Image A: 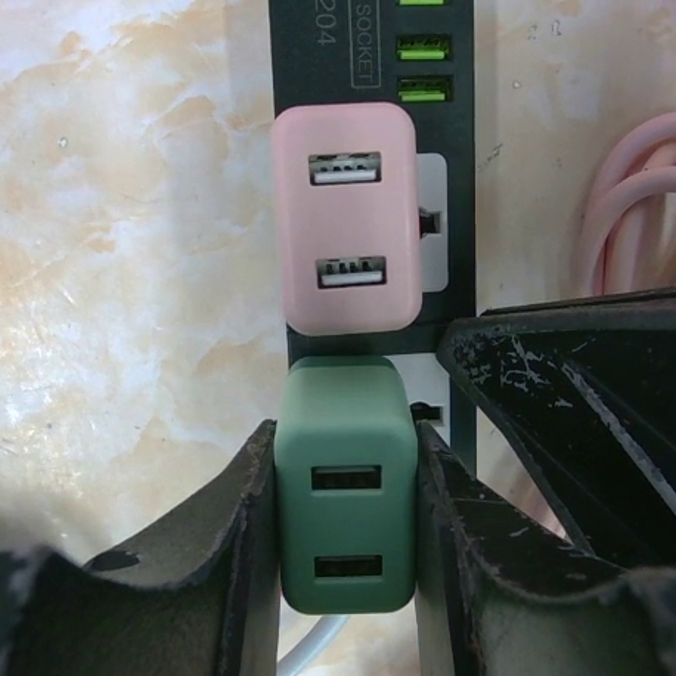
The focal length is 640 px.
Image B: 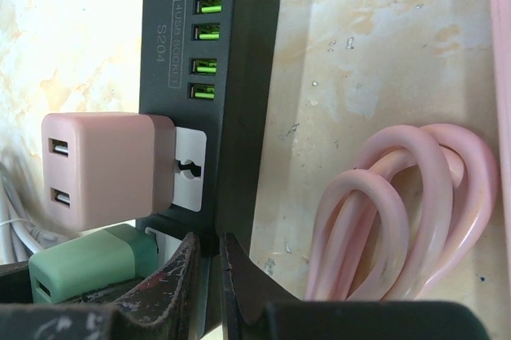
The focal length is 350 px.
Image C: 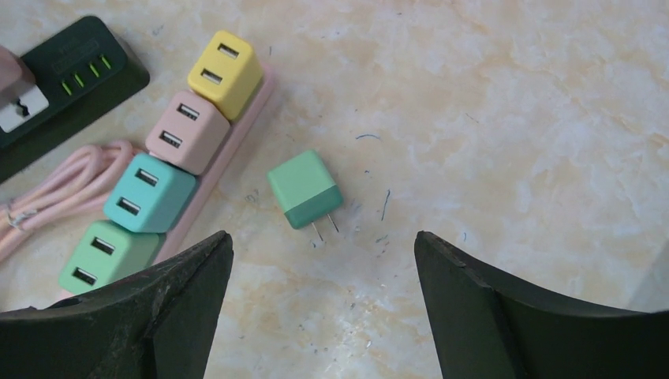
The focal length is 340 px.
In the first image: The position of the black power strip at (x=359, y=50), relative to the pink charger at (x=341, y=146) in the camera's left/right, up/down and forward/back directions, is 4 mm to the right, 36 mm up and 40 mm forward.
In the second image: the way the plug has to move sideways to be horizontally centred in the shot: right.
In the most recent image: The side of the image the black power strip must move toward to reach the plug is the right.
